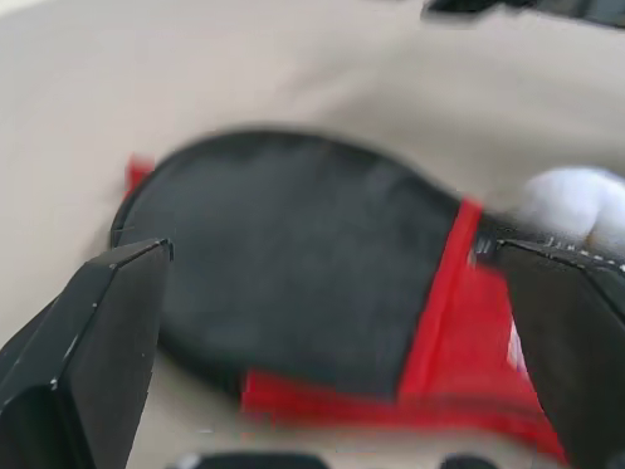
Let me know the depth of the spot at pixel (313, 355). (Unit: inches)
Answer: 7.8 in.
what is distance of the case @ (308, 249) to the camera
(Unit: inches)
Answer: 9.7 in.
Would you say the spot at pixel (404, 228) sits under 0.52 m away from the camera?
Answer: Yes.
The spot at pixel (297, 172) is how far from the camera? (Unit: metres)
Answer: 0.294 m.
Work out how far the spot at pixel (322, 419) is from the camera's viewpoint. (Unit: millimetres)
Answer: 189 mm.
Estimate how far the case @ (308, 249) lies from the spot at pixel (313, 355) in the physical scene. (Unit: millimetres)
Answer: 62 mm.
